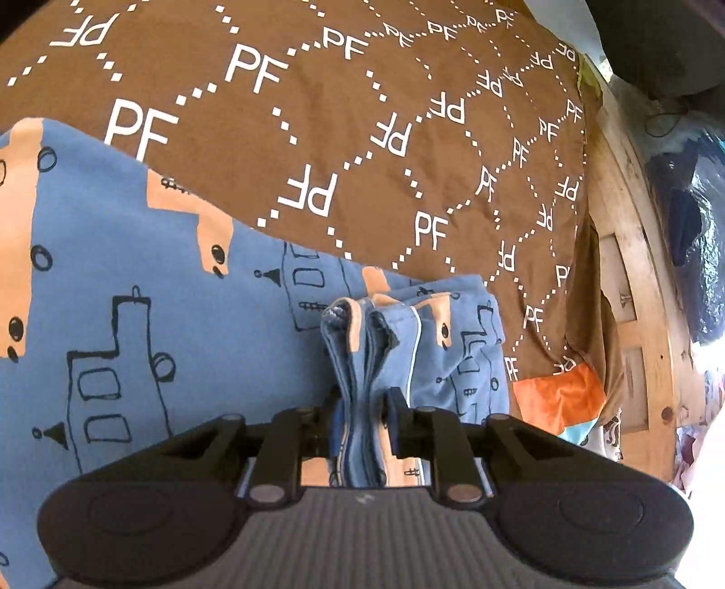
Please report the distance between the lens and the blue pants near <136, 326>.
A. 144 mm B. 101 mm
B
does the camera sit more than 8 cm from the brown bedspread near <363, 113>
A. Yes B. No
A
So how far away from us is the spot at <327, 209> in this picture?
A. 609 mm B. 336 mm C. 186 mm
C
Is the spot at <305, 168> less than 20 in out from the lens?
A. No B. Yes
B
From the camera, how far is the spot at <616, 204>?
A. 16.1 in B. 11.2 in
A
